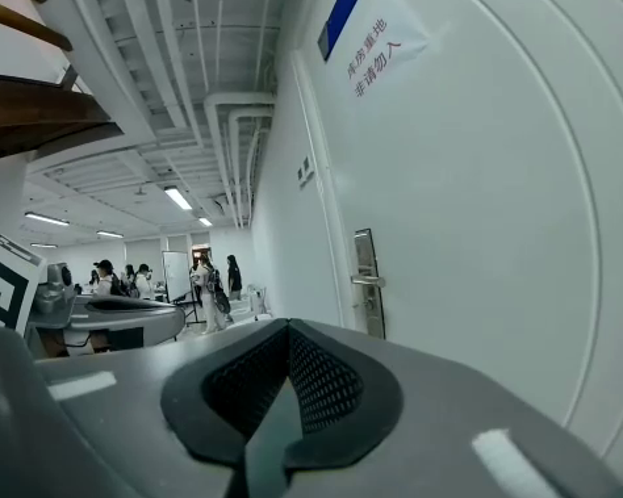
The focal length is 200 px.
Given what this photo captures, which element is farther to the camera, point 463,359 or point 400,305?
point 400,305

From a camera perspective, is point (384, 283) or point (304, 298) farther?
point (304, 298)

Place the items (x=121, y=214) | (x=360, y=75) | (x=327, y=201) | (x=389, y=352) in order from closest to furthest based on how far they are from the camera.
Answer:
(x=389, y=352) < (x=360, y=75) < (x=327, y=201) < (x=121, y=214)

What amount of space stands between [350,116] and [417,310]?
511 millimetres

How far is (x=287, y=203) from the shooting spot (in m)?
1.276

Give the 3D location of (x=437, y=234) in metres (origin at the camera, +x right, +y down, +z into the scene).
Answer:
(0.222, -0.022, 0.324)

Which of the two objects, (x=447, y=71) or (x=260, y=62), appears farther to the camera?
(x=260, y=62)

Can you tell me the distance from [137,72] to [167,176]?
170.0cm

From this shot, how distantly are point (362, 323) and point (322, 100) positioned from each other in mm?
758

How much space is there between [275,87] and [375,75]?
1.116 metres

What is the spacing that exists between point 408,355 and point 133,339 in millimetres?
172

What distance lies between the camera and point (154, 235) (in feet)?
10.311

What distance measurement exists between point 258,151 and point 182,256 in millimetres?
2165

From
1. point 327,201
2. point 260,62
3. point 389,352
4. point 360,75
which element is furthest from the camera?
point 260,62

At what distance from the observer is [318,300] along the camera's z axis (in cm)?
96.0

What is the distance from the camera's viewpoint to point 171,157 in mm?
1839

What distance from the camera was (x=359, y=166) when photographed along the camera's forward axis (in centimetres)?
49.4

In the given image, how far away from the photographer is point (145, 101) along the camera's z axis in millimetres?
1053

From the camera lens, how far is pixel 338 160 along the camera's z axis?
0.587 m

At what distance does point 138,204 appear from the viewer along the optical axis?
244.4 cm

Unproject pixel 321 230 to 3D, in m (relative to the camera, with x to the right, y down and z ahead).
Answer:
(0.041, -0.075, 0.811)

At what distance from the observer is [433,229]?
330 mm

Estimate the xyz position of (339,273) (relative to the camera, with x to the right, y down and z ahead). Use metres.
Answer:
(0.097, 0.086, 0.680)
